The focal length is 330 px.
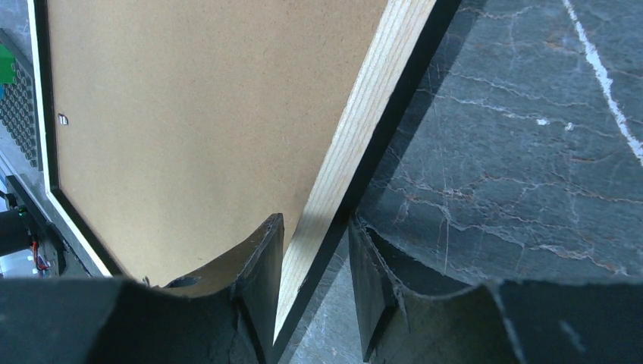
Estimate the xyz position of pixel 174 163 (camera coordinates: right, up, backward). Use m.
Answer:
(-0.095, 0.013, -0.214)

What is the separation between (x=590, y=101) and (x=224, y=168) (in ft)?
0.530

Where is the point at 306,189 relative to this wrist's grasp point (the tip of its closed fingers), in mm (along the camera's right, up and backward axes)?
(-5, 14, -4)

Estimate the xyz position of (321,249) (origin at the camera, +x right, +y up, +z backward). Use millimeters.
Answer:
(1, -30, -149)

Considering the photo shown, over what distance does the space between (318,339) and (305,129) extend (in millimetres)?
121

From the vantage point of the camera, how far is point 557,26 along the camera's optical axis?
96mm

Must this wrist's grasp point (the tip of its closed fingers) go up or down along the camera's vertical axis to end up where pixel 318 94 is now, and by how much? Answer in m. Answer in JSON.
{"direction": "up", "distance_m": 0.054}

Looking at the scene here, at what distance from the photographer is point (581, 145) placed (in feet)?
0.323

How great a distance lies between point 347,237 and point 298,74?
0.078 meters

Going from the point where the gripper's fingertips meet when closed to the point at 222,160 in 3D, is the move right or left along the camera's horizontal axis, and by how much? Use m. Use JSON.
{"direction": "left", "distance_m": 0.053}

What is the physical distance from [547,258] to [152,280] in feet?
0.923

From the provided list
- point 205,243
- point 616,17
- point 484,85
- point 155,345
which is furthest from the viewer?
point 205,243

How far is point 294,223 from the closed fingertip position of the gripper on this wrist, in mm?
18

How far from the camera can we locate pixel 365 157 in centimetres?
12.7

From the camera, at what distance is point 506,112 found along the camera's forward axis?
0.108 m

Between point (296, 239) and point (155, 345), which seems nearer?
point (155, 345)

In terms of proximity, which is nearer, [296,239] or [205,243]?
[296,239]

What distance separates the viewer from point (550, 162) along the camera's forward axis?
4.10 inches

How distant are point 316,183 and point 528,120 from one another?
7.8 cm

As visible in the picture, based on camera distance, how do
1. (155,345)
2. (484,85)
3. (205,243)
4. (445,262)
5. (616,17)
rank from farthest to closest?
(205,243), (445,262), (484,85), (616,17), (155,345)

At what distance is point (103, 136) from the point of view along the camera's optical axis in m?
0.268

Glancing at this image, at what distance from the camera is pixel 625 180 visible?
95mm

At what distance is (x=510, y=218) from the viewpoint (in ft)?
0.376

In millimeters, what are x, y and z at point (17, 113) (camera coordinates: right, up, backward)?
(-378, 87, -405)

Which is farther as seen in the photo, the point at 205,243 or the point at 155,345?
the point at 205,243

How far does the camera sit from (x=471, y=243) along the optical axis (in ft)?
0.409
